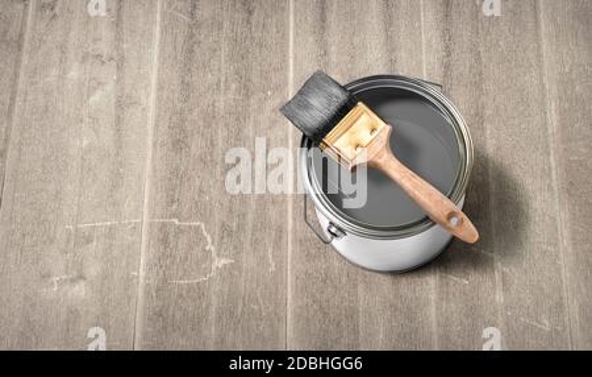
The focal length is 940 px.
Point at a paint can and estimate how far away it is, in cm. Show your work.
Location: (384, 201)
Opposite edges: (355, 264), (436, 85)
Apparent size = √((436 - 355)² + (264 - 85)²) = 196 px
Real size ≈ 20.1 cm
Depth = focal length · real size / apparent size = 940 · 20.1 / 196 = 96.4 cm
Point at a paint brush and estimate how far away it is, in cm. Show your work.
Location: (367, 145)
Opposite edges: (299, 90), (478, 237)
Apparent size = √((478 - 299)² + (237 - 90)²) = 232 px
Real size ≈ 22.7 cm
Depth = focal length · real size / apparent size = 940 · 22.7 / 232 = 92.0 cm
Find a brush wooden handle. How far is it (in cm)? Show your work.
Location: (420, 190)
Opposite edges: (371, 143), (475, 241)
Apparent size = √((475 - 371)² + (241 - 143)²) = 143 px
Real size ≈ 13.5 cm
Depth = focal length · real size / apparent size = 940 · 13.5 / 143 = 88.7 cm
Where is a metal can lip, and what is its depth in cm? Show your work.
Location: (459, 178)
Opposite edges: (337, 226), (449, 100)
Apparent size = √((449 - 337)² + (226 - 100)²) = 169 px
Real size ≈ 16.7 cm
Depth = focal length · real size / apparent size = 940 · 16.7 / 169 = 92.9 cm
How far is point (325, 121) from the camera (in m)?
0.922
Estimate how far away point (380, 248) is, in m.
0.974
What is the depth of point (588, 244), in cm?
107.4
